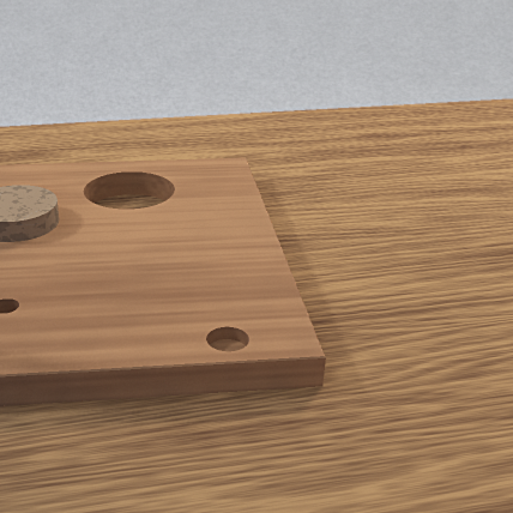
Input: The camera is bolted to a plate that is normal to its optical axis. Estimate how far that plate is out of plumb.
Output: roughly 29°
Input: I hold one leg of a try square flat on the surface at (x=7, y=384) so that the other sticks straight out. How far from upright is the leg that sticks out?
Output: roughly 90°
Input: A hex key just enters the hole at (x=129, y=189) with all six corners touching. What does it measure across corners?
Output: roughly 4 centimetres
